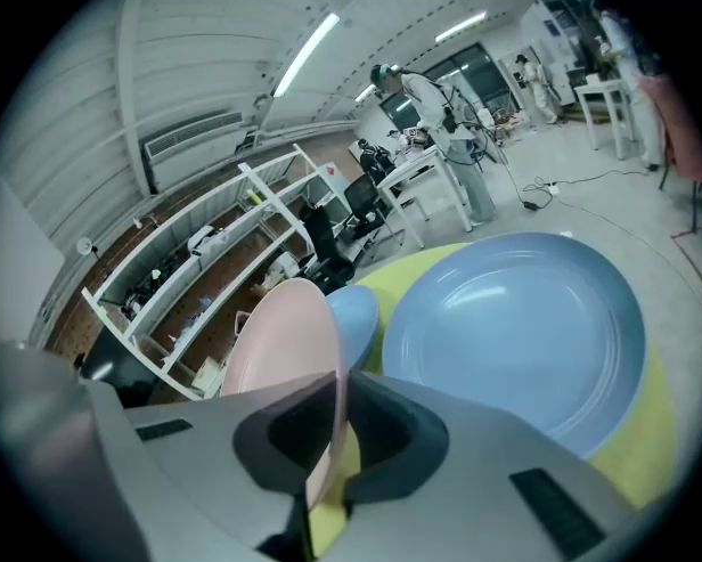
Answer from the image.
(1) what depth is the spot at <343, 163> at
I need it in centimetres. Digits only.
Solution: 380.4
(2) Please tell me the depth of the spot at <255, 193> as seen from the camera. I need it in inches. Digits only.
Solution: 84.6
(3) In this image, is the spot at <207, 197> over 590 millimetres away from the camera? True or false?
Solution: True.
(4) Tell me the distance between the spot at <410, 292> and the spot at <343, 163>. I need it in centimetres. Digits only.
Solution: 462.6
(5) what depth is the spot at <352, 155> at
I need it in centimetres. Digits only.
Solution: 414.4
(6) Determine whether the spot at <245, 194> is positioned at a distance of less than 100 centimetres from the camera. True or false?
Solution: False.
